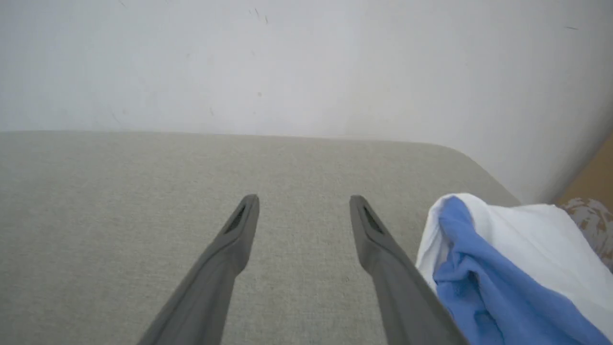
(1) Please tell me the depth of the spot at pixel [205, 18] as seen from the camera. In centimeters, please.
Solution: ~47 cm.
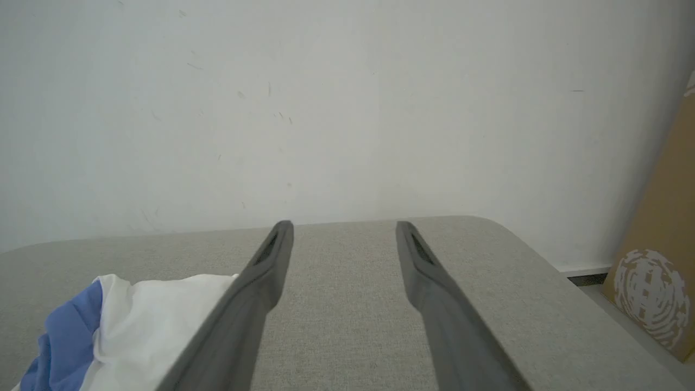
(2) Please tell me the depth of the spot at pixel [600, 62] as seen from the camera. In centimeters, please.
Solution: ~54 cm.
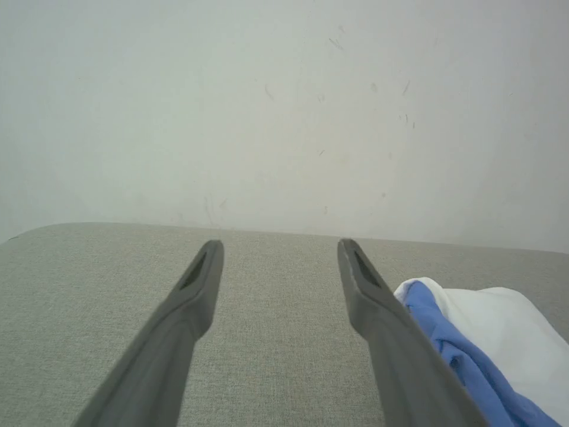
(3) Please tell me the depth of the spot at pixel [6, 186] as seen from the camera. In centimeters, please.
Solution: ~61 cm.
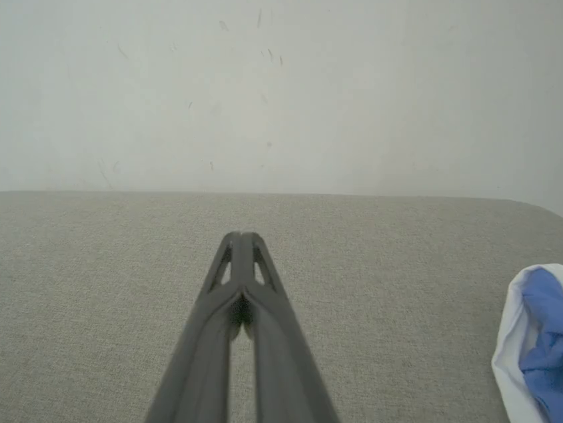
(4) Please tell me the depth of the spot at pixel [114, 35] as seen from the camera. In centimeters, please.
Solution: ~55 cm.
